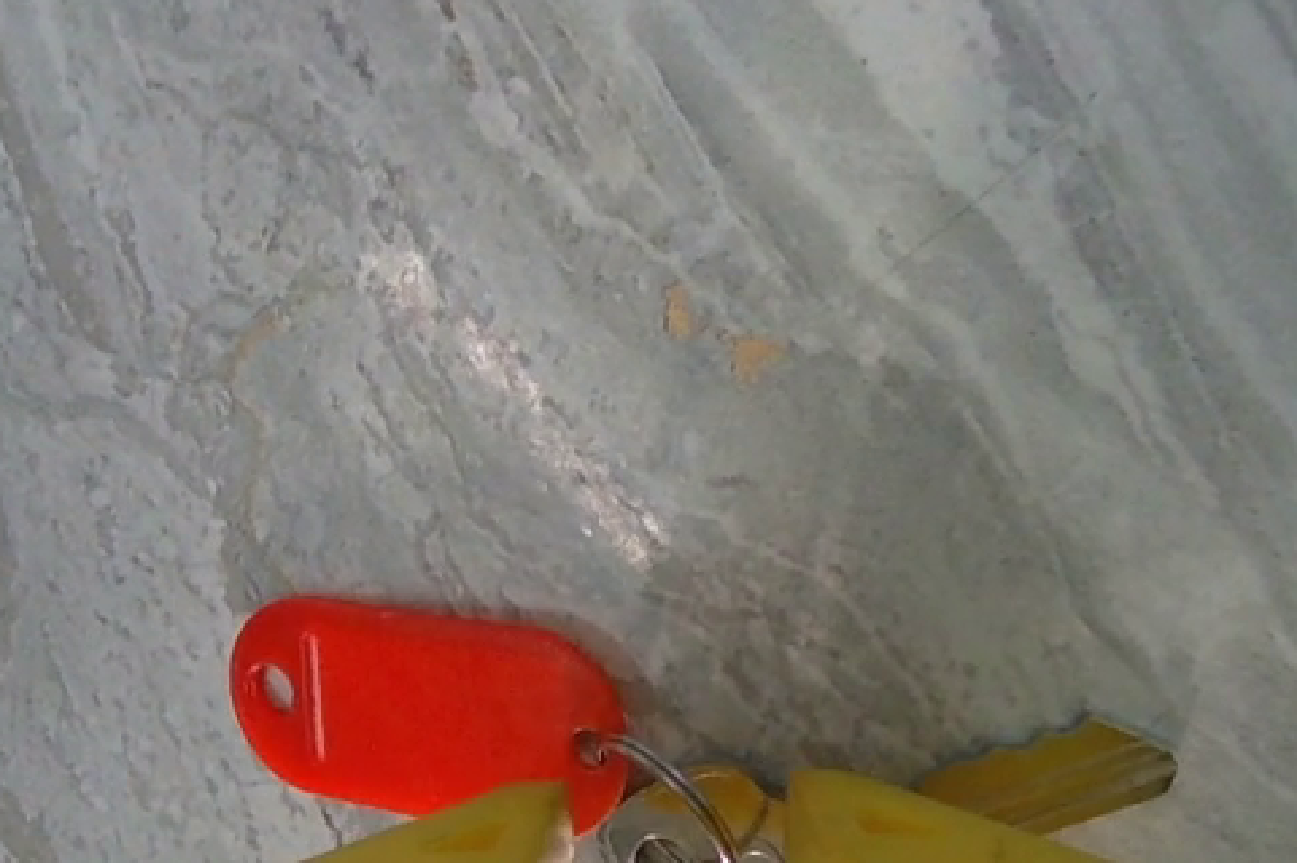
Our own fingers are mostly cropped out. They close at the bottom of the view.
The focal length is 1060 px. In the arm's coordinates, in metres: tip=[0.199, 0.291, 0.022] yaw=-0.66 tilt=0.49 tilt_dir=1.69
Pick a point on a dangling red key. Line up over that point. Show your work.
Dangling red key: pixel (381, 707)
Where the gripper would land: (702, 798)
Offset right in the picture ≈ -0.034 m
Offset up in the picture ≈ 0.005 m
Picture right, in the arm's axes = (cos(yaw), sin(yaw)) = (cos(-0.66), sin(-0.66)) = (0.790, -0.613)
Picture up, in the arm's axes = (-sin(yaw), cos(yaw)) = (0.613, 0.790)
Move = offset right × picture right + offset up × picture up = -0.034 × (0.790, -0.613) + 0.005 × (0.613, 0.790) = (-0.024, 0.025) m
New position = tip + move = (0.199, 0.291) + (-0.024, 0.025) = (0.175, 0.316) m
Length of the move = √((-0.024)² + 0.025²) = 0.035 m
Lined up already (within 0.02 m)? 0.035 ≥ 0.02, so no
